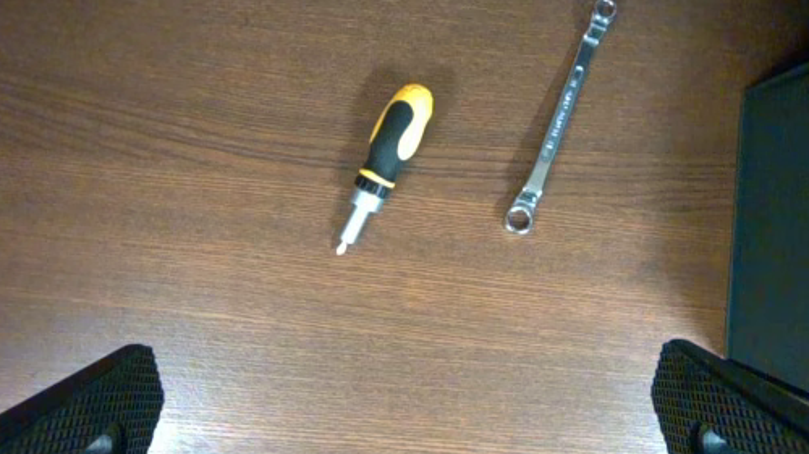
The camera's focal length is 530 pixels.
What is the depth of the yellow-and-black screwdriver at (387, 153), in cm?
33.9
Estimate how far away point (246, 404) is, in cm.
34.6
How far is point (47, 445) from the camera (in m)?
0.067
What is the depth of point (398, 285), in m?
0.349
